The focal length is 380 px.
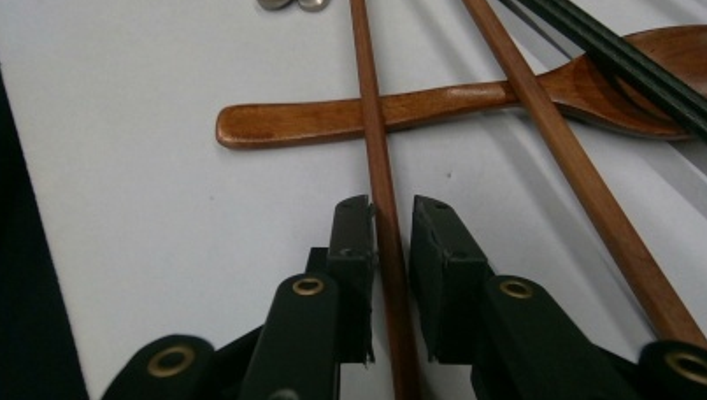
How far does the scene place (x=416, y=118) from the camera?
12.5 cm

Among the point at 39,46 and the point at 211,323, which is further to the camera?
the point at 39,46

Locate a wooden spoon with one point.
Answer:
(332,121)

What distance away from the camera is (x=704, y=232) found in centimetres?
10.6

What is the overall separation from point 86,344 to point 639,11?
21.6cm

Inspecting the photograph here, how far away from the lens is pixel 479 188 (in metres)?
0.12

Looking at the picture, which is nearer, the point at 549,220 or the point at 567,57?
the point at 549,220

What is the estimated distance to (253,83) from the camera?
140 millimetres

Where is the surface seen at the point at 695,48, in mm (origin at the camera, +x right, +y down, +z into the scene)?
(111, -49, 123)

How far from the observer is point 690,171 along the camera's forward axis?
118mm

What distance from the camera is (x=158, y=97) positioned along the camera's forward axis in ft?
0.46

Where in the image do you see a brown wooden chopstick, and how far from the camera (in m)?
[372,120], 0.123 m

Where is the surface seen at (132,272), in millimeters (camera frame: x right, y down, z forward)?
(-65, 22, 112)

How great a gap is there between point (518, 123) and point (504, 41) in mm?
28

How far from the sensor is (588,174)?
0.11 m

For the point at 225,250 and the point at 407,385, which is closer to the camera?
the point at 407,385

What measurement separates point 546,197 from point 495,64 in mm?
53

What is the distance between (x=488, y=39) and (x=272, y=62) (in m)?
0.08

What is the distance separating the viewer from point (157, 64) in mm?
147
